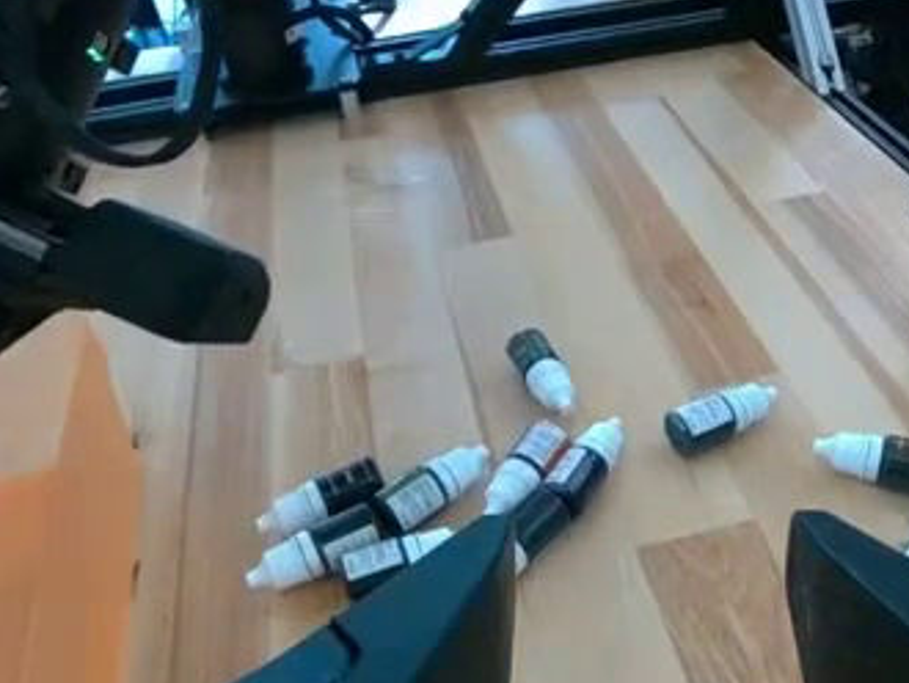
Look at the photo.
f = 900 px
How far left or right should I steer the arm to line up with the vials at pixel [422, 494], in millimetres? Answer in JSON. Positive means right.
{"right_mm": -67}
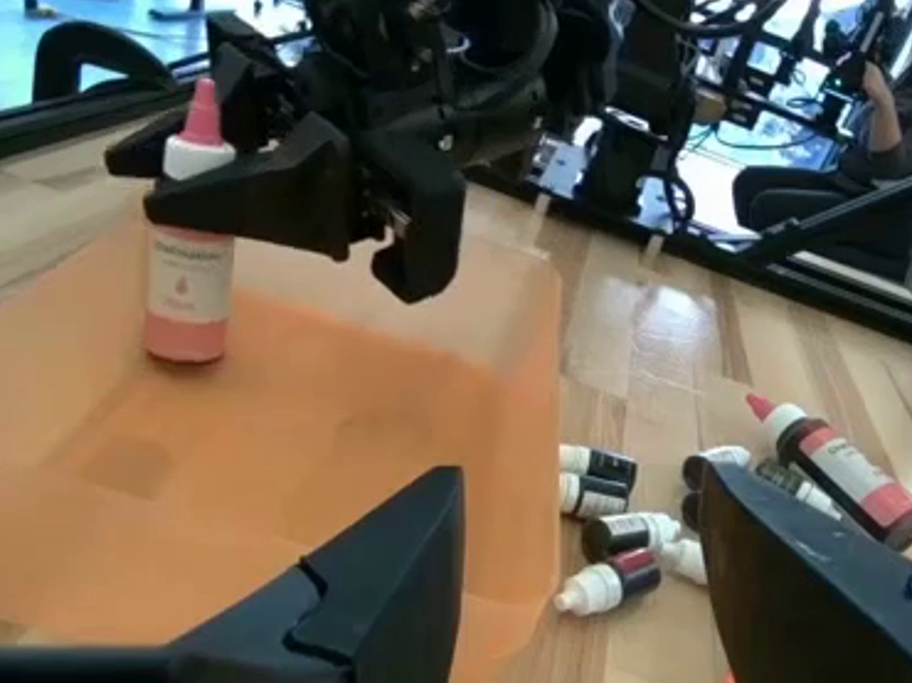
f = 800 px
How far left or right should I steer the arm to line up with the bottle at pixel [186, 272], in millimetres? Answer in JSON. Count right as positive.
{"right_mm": -147}
